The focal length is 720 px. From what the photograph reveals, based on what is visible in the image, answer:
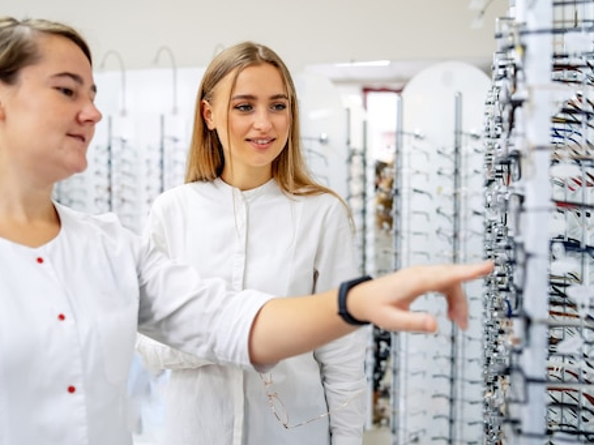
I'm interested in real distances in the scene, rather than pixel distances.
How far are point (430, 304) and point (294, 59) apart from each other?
1.12 metres

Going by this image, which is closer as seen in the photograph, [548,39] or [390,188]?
[548,39]

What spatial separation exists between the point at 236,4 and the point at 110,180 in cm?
90

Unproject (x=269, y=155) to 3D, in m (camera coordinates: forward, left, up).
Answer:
(1.51, 0.06, 0.14)

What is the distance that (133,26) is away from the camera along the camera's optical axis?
306 centimetres

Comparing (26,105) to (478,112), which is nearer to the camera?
(26,105)

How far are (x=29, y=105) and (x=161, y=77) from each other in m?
1.87

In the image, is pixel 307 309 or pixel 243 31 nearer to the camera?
pixel 307 309

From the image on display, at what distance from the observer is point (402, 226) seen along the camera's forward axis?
2.62 meters

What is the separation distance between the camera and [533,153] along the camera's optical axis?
2.32ft

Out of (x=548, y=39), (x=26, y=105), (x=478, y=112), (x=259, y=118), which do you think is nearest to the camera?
(x=548, y=39)

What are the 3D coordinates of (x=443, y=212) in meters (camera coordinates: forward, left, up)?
(2.60, -0.52, 0.04)

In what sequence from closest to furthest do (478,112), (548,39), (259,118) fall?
1. (548,39)
2. (259,118)
3. (478,112)

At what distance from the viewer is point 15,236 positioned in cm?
112

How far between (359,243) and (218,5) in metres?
1.17

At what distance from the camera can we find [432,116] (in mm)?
2600

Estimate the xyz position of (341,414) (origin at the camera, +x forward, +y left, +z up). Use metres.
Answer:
(1.51, -0.09, -0.40)

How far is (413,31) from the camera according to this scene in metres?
2.84

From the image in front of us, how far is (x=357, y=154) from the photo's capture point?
2.68 meters

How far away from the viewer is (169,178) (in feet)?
9.47

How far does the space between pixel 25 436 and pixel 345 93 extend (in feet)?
6.67

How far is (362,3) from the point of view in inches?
113

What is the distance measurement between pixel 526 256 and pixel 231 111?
911 mm
